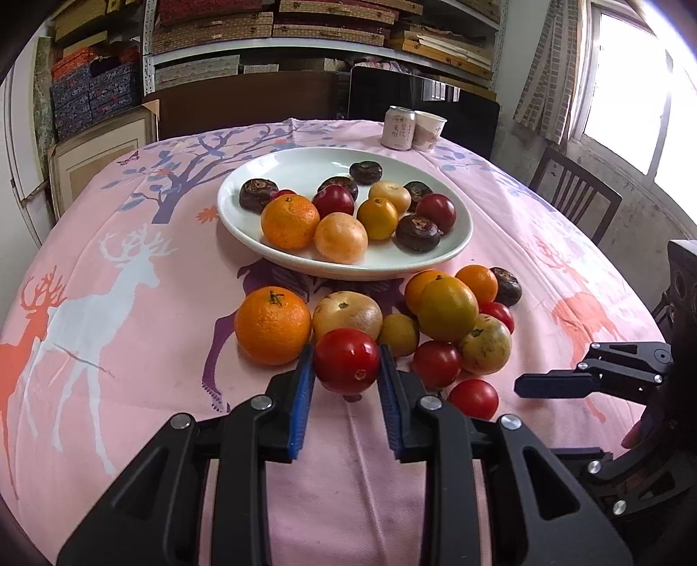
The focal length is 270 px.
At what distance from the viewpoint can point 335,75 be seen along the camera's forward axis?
3.132ft

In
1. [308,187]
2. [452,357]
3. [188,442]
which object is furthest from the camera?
[308,187]

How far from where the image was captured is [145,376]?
128mm

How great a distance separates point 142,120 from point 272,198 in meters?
1.102

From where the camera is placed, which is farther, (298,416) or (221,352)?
(221,352)

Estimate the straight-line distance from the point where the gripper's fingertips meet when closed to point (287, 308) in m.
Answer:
0.040

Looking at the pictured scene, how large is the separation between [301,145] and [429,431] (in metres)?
0.502

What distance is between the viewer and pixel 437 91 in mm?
1043

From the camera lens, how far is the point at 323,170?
13.07 inches

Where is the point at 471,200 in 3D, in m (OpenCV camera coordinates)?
(0.194, -0.133, 0.362)

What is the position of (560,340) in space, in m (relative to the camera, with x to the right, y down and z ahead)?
(0.195, 0.048, 0.180)

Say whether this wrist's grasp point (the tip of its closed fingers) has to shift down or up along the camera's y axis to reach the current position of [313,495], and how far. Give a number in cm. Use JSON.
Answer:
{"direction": "down", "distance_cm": 6.8}

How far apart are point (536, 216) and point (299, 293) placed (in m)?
0.411

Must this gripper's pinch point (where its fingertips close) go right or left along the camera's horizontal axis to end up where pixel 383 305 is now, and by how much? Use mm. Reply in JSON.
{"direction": "right", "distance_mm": 29}

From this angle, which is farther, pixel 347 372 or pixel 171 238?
pixel 171 238

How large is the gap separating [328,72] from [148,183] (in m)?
1.067

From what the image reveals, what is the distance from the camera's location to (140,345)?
141mm

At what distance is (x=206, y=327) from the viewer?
0.541 ft

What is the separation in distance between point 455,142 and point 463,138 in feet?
0.239

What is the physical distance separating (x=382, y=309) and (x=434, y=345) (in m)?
0.057

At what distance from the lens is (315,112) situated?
1.053 meters

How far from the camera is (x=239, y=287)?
0.193 m

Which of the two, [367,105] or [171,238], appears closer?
[171,238]

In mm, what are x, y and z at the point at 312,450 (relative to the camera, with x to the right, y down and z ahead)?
(-16, 85, 120)

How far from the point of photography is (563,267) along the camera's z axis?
0.269 m

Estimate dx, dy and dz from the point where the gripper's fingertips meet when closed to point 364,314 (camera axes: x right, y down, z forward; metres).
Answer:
(0.012, -0.019, 0.020)

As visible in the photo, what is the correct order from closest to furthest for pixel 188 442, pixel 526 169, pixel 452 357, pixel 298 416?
pixel 188 442 < pixel 298 416 < pixel 452 357 < pixel 526 169
